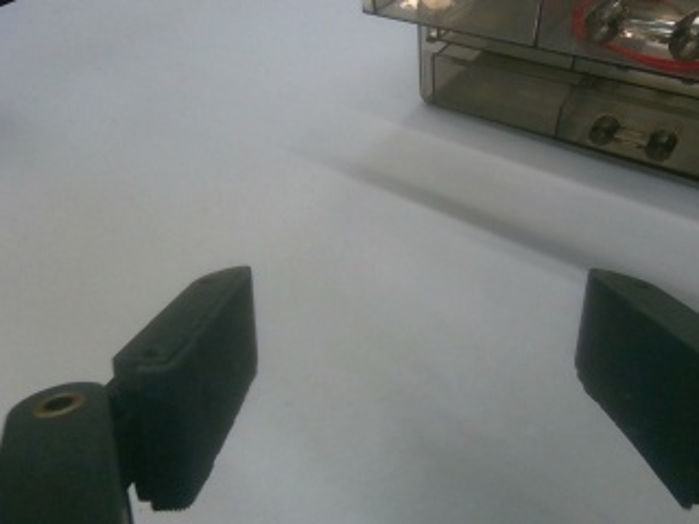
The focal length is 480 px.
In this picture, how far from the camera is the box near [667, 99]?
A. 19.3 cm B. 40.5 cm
A.
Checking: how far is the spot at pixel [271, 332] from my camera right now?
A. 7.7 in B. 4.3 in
A.
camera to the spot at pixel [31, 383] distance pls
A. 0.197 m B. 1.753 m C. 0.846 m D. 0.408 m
A.
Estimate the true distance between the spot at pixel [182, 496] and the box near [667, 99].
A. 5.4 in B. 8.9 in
B.
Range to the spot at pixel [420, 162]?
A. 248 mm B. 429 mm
A.
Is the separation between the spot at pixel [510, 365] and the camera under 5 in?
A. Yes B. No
B.
